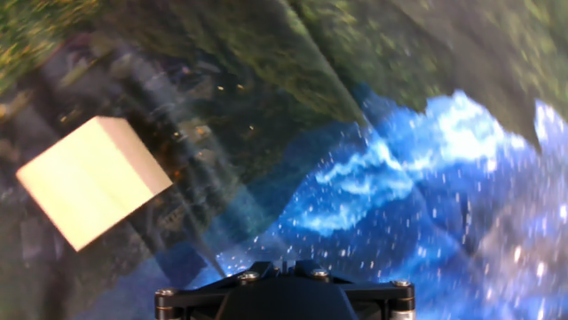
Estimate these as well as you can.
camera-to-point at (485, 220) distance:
326 mm
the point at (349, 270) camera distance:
318 mm
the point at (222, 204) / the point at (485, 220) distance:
211 mm
